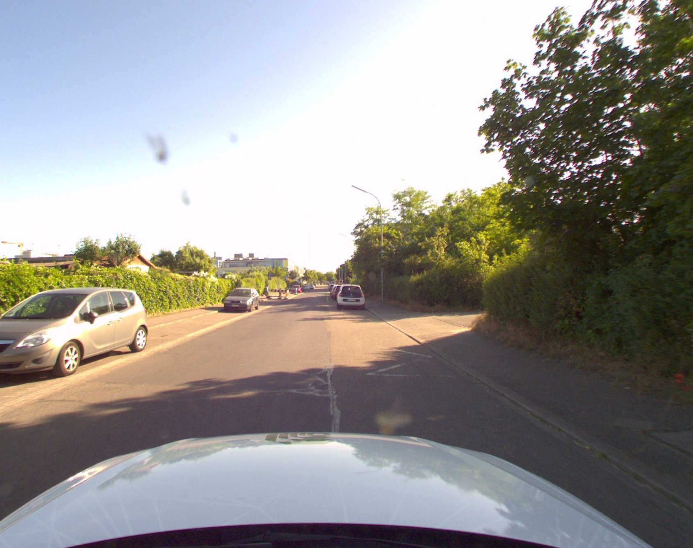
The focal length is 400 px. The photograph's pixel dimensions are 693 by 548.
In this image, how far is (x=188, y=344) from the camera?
385 inches

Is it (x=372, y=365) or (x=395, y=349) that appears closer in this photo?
(x=372, y=365)

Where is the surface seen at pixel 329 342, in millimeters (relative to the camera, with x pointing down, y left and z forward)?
(1763, 529, 10325)

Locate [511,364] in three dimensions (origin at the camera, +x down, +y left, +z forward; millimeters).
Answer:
(1636, -2916, 7698)

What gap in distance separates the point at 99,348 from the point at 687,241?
9948 millimetres

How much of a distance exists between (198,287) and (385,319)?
12.6m

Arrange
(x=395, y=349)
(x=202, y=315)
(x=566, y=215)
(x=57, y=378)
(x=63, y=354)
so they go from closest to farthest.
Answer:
(x=57, y=378) < (x=63, y=354) < (x=566, y=215) < (x=395, y=349) < (x=202, y=315)

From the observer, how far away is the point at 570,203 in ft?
25.6

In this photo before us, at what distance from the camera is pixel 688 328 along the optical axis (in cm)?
553

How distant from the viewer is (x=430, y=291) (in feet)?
67.8

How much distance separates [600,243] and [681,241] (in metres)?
2.79

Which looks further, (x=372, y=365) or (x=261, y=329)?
(x=261, y=329)

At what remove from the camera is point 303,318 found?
17.7m

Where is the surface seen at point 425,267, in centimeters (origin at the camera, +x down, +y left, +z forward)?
(-36, -461, 2515)

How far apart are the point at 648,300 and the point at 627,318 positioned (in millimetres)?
341

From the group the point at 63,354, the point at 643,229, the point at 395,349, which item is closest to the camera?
the point at 63,354

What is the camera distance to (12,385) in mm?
5255

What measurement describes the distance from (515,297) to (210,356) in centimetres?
706

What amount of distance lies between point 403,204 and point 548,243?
124 feet

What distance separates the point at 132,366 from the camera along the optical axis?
6974mm

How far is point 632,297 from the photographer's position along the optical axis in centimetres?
604

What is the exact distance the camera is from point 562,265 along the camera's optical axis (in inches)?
354

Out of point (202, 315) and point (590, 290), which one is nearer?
point (590, 290)
